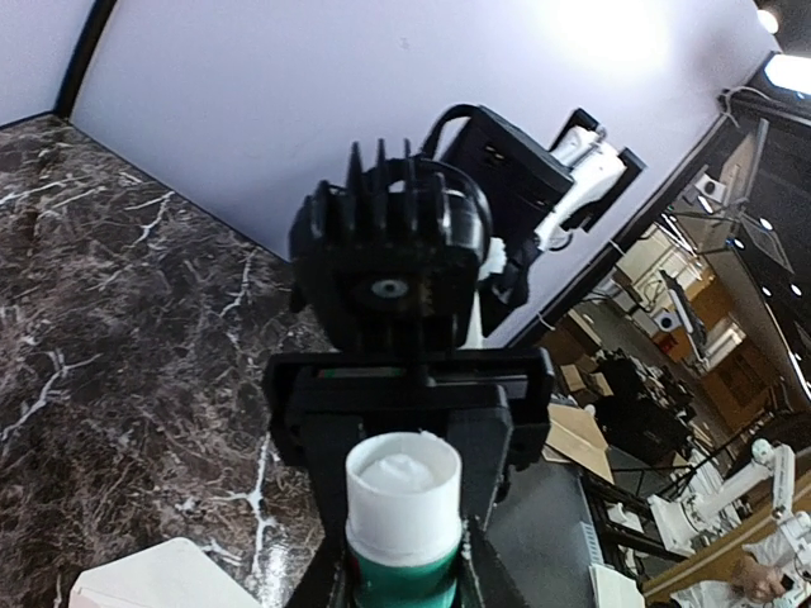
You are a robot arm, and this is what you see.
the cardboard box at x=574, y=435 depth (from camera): 862 mm
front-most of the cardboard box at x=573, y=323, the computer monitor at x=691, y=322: The computer monitor
